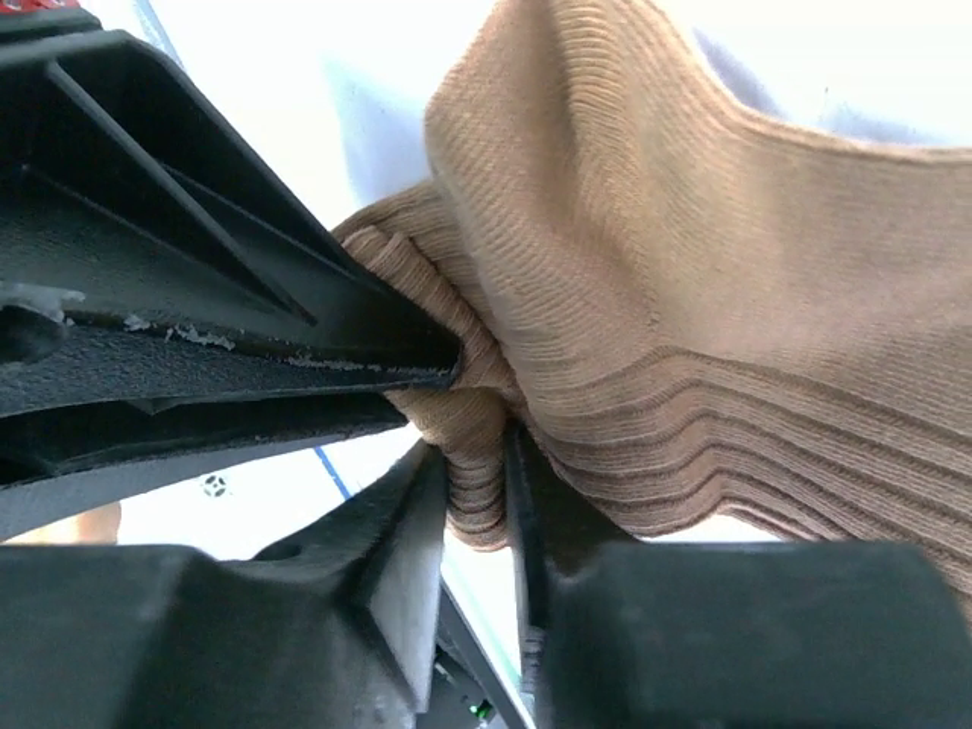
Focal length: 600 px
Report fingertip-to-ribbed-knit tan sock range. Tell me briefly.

It's 76 millimetres.

